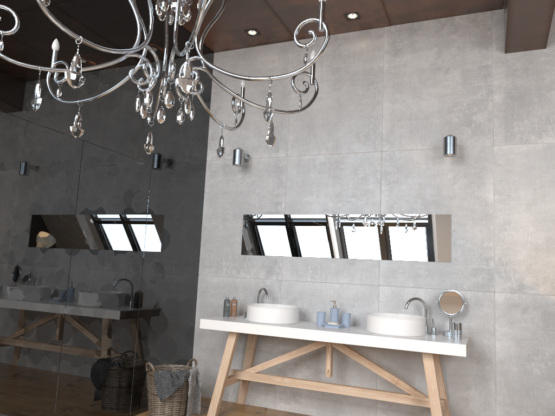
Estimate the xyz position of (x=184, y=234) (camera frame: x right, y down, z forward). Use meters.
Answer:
(-0.86, 0.24, 4.41)

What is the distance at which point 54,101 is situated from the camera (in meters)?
3.08

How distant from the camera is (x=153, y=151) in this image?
13.1ft

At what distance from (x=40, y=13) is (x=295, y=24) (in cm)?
213

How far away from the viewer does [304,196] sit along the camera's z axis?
4308mm

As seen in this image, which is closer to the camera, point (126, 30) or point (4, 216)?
point (4, 216)

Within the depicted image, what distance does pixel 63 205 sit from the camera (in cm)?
314

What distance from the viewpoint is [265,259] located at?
437 cm

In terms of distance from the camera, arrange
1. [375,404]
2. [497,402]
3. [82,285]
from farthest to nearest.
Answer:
[375,404] > [497,402] > [82,285]

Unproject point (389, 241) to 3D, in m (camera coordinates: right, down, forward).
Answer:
(0.92, 0.27, 3.95)

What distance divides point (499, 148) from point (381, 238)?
45.2 inches

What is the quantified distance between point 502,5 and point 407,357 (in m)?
2.89

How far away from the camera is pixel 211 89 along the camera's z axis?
4.86 metres

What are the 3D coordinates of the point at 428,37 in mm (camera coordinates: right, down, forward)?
(1279, -1449, 4073)

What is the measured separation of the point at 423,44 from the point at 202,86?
2579 millimetres

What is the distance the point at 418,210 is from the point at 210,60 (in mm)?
2551

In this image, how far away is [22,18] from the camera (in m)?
2.87

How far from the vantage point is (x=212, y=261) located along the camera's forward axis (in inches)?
180

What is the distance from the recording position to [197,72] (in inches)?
83.1

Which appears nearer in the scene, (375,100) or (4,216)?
(4,216)

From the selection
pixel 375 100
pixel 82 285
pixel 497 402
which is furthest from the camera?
pixel 375 100

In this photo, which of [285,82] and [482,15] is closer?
[482,15]

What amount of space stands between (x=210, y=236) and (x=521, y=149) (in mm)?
2784
